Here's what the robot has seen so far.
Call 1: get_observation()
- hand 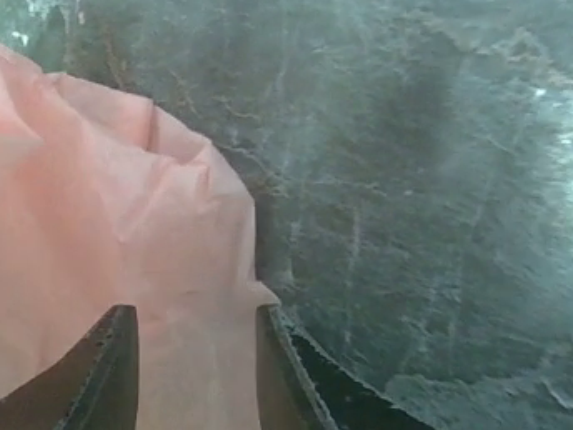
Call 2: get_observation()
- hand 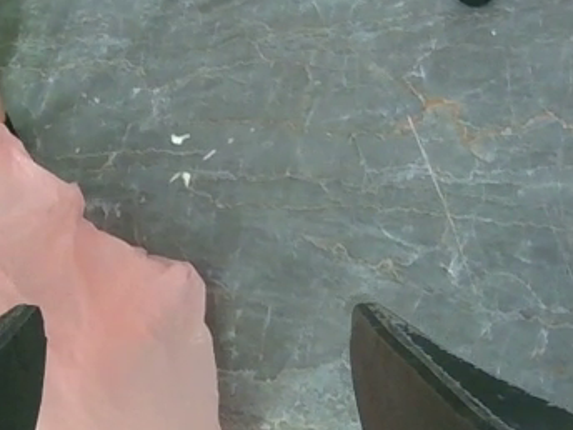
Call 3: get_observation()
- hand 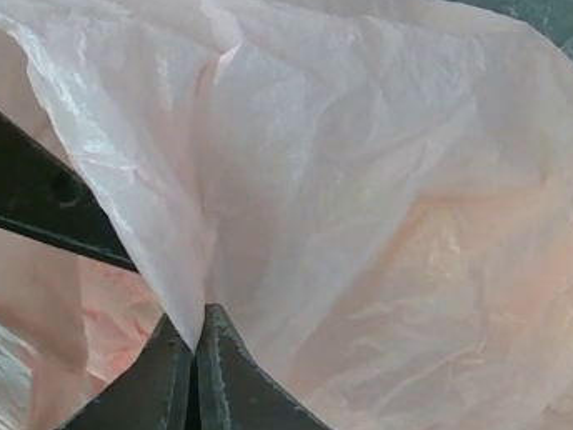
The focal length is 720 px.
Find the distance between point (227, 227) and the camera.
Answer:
Approximately 0.155 m.
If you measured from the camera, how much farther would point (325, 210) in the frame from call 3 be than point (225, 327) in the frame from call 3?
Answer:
Approximately 0.042 m.
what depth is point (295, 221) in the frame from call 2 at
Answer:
Approximately 0.352 m.
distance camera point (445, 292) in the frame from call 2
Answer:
Approximately 0.319 m.
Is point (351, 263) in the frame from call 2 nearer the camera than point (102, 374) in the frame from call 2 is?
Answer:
No.
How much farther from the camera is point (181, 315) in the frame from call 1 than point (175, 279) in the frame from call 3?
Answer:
0.024 m.
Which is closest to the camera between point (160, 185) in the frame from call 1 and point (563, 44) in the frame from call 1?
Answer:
Point (563, 44) in the frame from call 1.
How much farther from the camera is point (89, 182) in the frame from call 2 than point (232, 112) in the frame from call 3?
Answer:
0.243 m.
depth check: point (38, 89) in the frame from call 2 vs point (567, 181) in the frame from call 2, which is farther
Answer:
Point (38, 89) in the frame from call 2.
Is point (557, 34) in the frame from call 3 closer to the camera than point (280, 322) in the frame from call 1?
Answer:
No.
